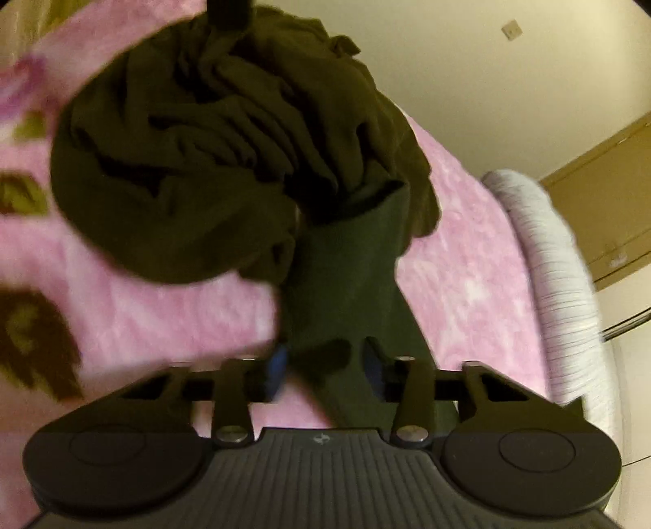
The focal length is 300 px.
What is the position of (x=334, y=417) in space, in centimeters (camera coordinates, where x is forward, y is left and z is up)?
(15.8, -0.5, -7.7)

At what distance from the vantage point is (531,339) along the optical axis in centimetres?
51.9

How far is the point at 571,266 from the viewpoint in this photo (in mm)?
605

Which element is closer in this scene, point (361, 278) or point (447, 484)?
point (447, 484)

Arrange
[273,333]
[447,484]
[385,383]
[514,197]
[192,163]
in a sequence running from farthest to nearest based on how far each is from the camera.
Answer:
[514,197] → [273,333] → [192,163] → [385,383] → [447,484]

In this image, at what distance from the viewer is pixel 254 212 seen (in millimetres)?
147

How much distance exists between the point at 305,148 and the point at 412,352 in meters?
0.159

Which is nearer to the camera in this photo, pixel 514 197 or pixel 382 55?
pixel 514 197

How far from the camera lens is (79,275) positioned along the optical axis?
9.8 centimetres

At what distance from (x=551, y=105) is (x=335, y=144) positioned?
2.001m

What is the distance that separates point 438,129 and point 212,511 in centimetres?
188.6

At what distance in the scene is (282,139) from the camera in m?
0.155

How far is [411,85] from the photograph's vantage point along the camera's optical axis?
1254mm

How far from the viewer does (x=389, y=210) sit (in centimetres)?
17.2

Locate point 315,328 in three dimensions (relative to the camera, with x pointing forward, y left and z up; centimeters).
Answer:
(16.0, 0.5, -2.6)

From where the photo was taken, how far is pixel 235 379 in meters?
0.084

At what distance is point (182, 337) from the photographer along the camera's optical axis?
0.123 meters

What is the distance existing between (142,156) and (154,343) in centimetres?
8.5

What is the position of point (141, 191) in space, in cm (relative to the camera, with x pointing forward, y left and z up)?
(11.7, 8.4, 4.0)

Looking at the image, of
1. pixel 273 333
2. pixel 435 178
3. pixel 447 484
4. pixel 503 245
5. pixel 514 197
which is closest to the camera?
pixel 447 484

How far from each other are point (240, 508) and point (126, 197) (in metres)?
0.131

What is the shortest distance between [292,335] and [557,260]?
0.748 metres

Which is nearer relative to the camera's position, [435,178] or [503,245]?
[435,178]
